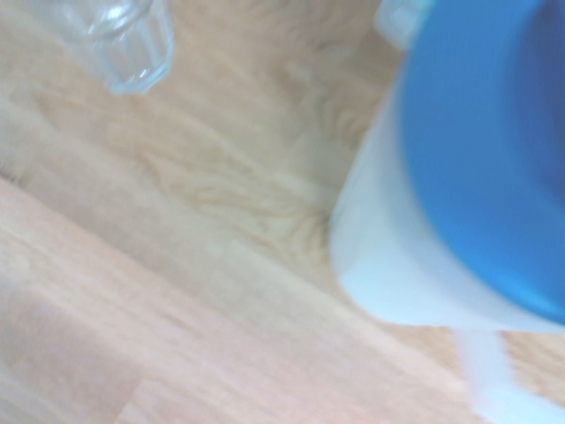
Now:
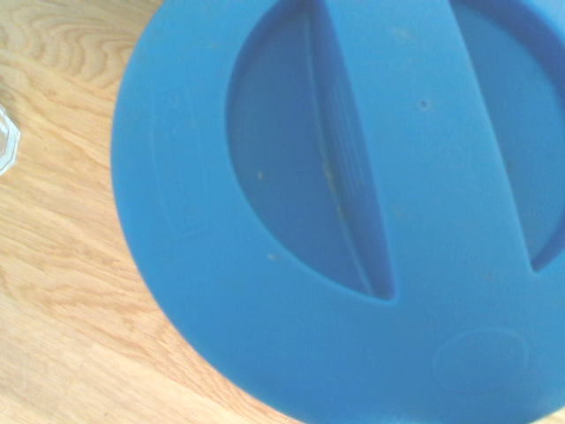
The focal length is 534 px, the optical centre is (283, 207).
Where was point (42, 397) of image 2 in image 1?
[188, 280]
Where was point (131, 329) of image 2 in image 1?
[265, 230]
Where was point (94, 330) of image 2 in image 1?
[233, 228]
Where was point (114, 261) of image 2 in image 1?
[251, 170]
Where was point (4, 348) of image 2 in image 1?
[157, 235]
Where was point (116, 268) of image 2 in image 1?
[254, 177]
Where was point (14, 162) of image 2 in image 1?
[168, 73]
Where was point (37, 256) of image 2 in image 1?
[186, 160]
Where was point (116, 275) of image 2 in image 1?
[253, 183]
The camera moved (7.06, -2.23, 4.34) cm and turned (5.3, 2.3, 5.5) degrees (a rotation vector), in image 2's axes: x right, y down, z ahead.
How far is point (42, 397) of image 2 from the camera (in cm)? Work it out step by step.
In image 1: (188, 280)
Lens distortion: small
Corrected for the turn = (188, 280) rotated by (-5.3, -2.3, -5.5) degrees = (174, 342)
Shift in x = 174 − 42 = 132 px
Pixels from centre = 174 − 283 = -109 px
Depth = (focal length × move right − pixels from centre × move ahead) / shift = (534 × 7.06 − (-109) × 4.34) / 132 = (3770.04 − (-473.06)) / 132 = 4243.1 / 132 = 32.1 cm
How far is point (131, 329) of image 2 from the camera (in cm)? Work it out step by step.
In image 1: (265, 230)
Lens distortion: small
Corrected for the turn = (265, 230) rotated by (-5.3, -2.3, -5.5) degrees = (248, 283)
Shift in x = 248 − 131 = 117 px
Pixels from centre = 248 − 283 = -35 px
Depth = (focal length × move right − pixels from centre × move ahead) / shift = (534 × 7.06 − (-35) × 4.34) / 117 = (3770.04 − (-151.9)) / 117 = 3921.94 / 117 = 33.5 cm
